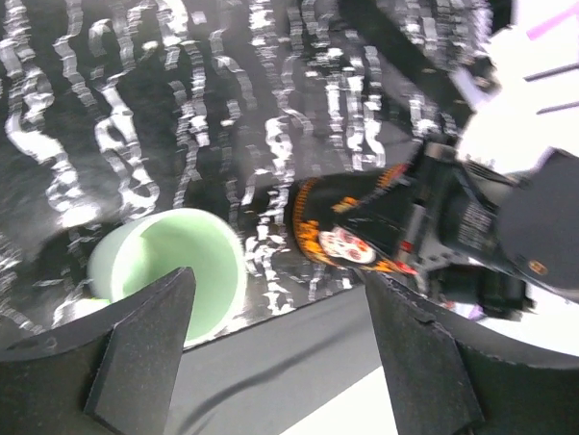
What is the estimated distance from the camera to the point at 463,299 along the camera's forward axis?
0.56 meters

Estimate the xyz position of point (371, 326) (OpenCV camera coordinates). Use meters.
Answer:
(0.107, 0.143, 0.487)

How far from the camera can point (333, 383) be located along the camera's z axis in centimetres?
43.6

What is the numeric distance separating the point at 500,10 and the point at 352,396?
28.85 inches

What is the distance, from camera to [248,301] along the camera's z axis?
1.197 feet

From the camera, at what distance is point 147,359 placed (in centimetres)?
9.8

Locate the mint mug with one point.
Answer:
(169, 266)

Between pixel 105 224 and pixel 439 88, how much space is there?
1.535 ft

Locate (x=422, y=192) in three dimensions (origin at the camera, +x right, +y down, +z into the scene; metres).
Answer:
(0.095, -0.017, 0.268)

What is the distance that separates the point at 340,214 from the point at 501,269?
0.15m

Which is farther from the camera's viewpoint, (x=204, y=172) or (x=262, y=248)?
(x=262, y=248)

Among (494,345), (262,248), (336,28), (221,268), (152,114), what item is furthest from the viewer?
(336,28)

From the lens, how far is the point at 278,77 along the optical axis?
1.311 ft

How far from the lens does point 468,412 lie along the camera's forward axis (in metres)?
0.07

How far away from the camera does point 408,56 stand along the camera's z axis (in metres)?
0.48

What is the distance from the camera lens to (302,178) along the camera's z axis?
41.8cm

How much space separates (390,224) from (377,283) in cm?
16.8

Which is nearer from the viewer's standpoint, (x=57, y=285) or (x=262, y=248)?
(x=57, y=285)
